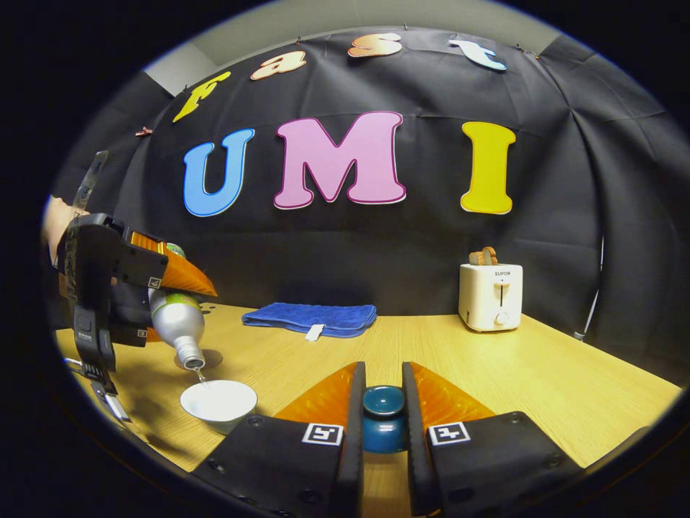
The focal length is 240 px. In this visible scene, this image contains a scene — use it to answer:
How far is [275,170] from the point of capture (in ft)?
2.078

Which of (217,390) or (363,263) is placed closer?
(217,390)

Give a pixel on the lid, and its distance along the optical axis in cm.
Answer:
[382, 417], 8.5 cm

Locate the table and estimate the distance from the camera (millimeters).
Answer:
[532, 375], 210 millimeters

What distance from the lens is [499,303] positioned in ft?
1.310

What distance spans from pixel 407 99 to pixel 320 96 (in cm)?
27.8

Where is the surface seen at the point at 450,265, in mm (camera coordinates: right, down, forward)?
(303, 22, 614)

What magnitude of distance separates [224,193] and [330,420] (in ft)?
2.568

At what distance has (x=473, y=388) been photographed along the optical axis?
226mm

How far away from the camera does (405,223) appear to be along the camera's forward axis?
2.000 feet

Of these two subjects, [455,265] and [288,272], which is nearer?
[455,265]

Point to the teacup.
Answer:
[220,402]

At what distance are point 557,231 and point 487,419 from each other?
69.7cm

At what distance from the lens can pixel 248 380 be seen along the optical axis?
0.938 feet

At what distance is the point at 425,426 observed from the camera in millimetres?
64

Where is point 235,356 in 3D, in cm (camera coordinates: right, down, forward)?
(-22.1, 20.7, 37.4)

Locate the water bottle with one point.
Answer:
(178, 325)

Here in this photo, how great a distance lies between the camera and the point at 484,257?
49.6 centimetres

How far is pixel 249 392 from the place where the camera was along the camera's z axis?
7.34 inches

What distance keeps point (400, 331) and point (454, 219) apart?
14.59 inches

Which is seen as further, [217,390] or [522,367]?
[522,367]

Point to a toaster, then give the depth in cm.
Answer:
(490, 296), 40.8 cm
